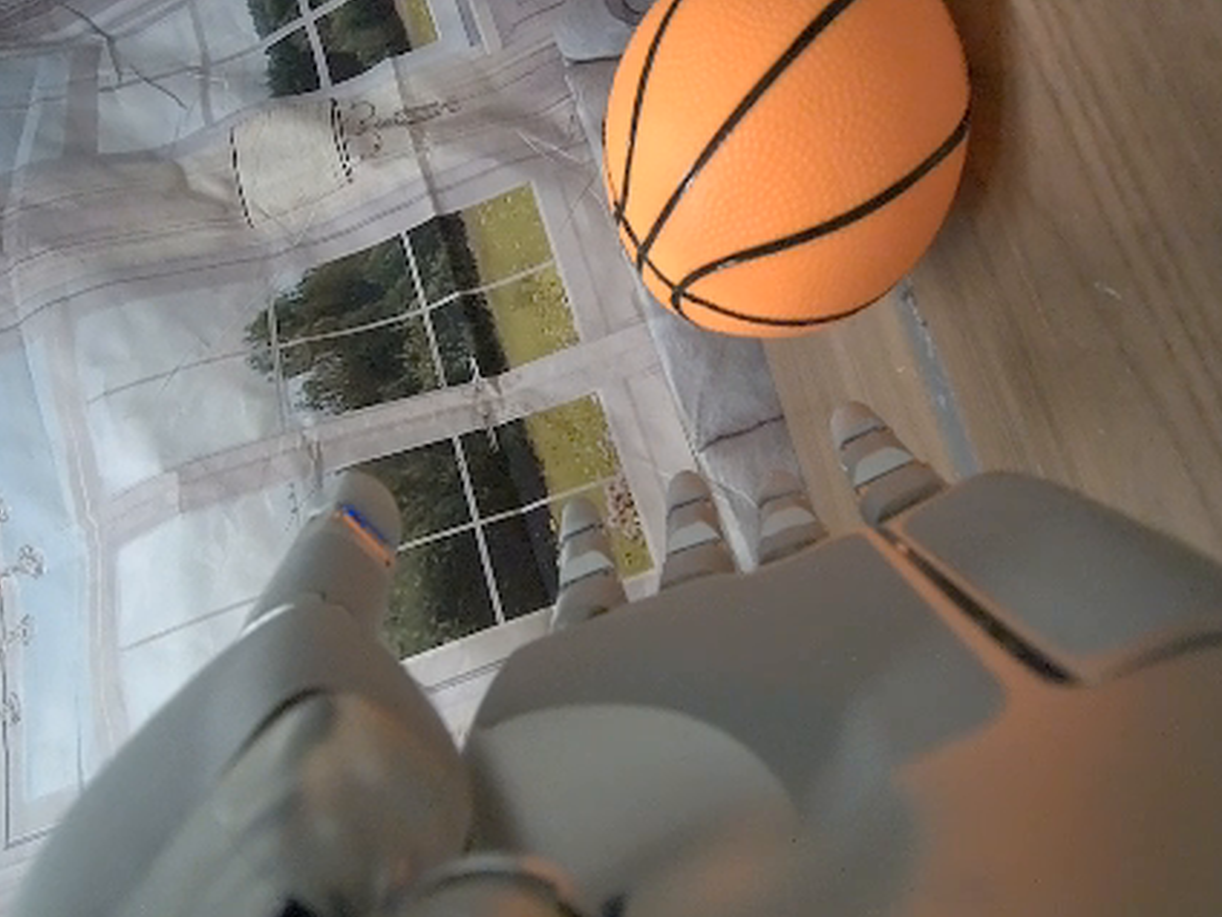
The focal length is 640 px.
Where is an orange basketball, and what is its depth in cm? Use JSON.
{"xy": [782, 134], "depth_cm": 16.4}
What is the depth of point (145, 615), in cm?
49.1
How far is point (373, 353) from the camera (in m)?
0.557
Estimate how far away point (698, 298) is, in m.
0.201
